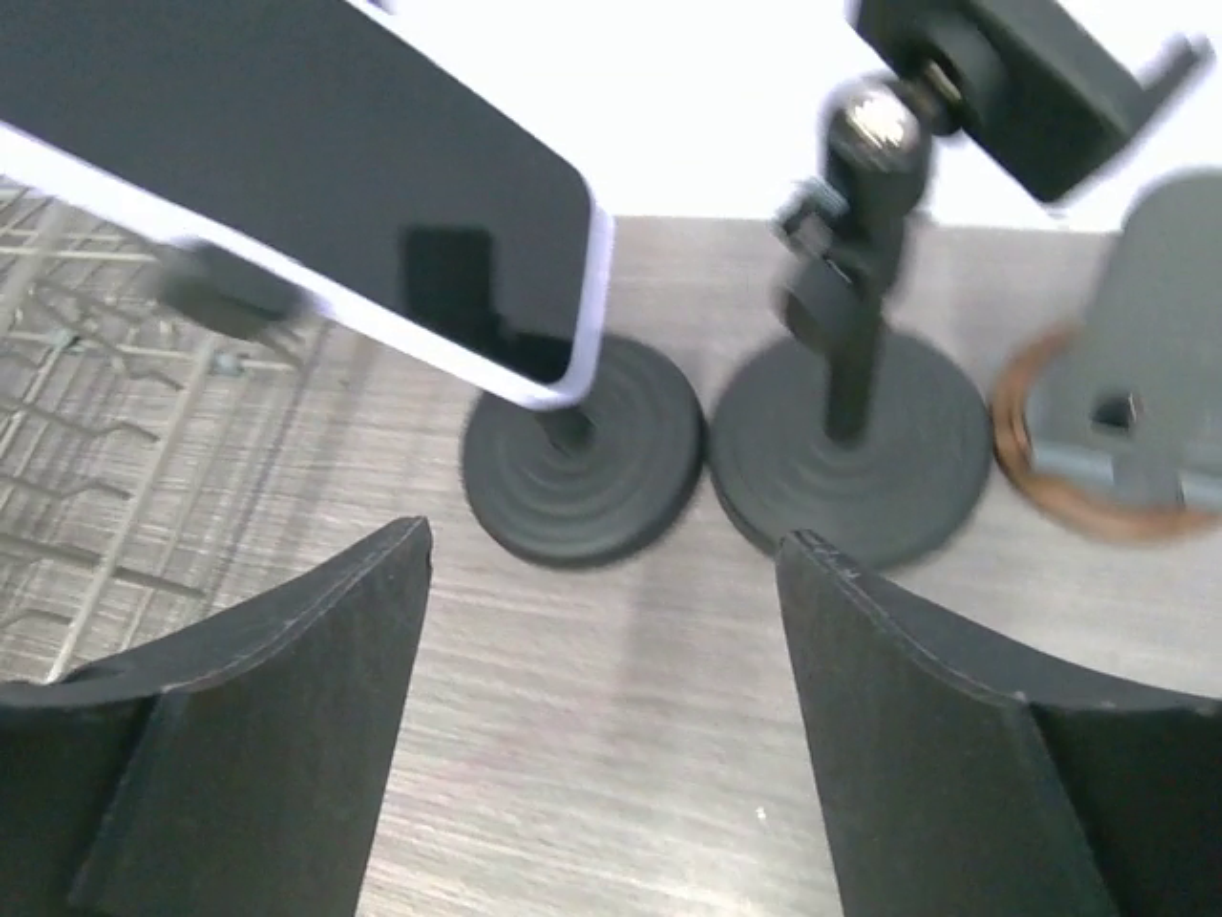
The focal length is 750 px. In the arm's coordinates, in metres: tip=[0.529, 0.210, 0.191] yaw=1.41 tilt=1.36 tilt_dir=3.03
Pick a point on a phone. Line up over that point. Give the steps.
Phone: at (273, 132)
Going straight down, the gripper lands at: (696, 694)
Gap right in the picture ≈ -0.054 m
Gap up in the picture ≈ 0.070 m
Picture right, in the arm's axes = (cos(yaw), sin(yaw)) = (cos(1.41), sin(1.41)) = (0.160, 0.987)
Picture up, in the arm's axes = (-sin(yaw), cos(yaw)) = (-0.987, 0.160)
Move = gap right × picture right + gap up × picture up = -0.054 × (0.160, 0.987) + 0.070 × (-0.987, 0.160) = (-0.078, -0.042) m
New position = tip + move = (0.529, 0.210) + (-0.078, -0.042) = (0.451, 0.168) m
Distance to move = √((-0.078)² + (-0.042)²) = 0.089 m
Lined up to begin with (within 0.02 m)? 0.089 ≥ 0.02, so no
